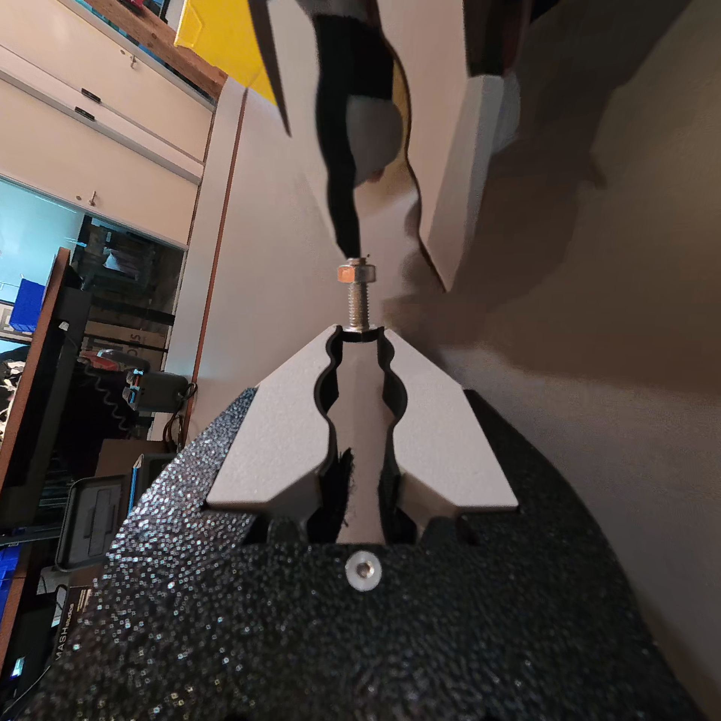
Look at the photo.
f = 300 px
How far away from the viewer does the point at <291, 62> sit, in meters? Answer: About 0.113 m
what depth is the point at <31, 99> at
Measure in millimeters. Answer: About 2869 mm
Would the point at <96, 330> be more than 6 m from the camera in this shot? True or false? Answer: False
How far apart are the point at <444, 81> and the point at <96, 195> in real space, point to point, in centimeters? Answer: About 441.9 cm
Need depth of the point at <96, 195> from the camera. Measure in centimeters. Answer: About 312.7 cm
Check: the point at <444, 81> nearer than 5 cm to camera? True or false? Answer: False
